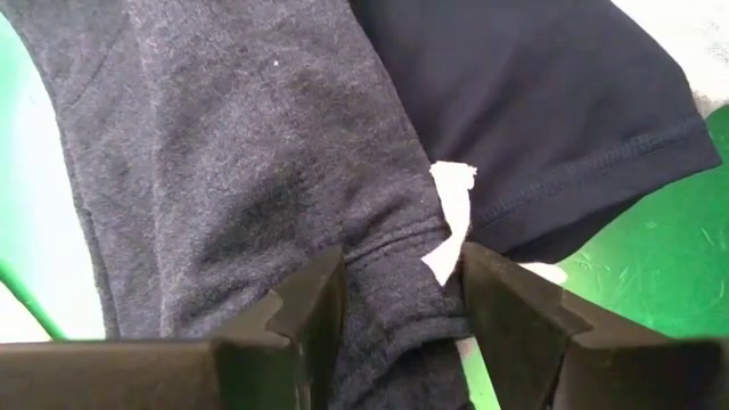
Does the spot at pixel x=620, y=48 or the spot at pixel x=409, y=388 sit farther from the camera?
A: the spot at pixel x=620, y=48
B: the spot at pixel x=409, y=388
A
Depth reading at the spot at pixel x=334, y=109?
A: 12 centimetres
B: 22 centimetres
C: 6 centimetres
A
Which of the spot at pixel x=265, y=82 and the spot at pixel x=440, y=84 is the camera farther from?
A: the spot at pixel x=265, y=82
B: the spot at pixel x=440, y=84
B
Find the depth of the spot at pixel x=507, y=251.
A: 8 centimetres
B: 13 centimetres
B
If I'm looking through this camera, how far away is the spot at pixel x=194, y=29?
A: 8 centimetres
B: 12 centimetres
B
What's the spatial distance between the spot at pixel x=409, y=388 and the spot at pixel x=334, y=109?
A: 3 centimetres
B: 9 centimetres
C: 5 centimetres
B
